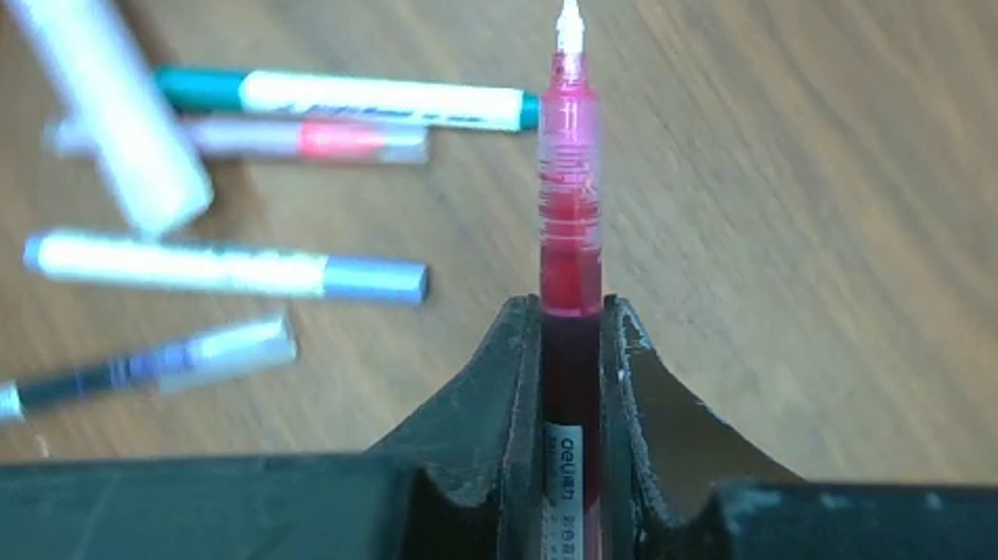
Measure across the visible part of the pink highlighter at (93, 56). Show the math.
True size ≈ 2.7 cm
Edge pixels: (50, 80), (131, 36)
Apparent size = √((131 - 50)² + (80 - 36)²) = 92 px
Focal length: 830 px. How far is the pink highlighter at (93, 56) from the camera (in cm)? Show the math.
Distance = focal length × true size / apparent size = 830 × 2.7 / 92 = 24.4 cm
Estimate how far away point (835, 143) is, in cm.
26.9
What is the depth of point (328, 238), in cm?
26.3
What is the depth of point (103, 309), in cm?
26.0
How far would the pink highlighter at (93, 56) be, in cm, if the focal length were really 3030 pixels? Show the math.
Distance = focal length × true size / apparent size = 3030 × 2.7 / 92 = 88.9 cm
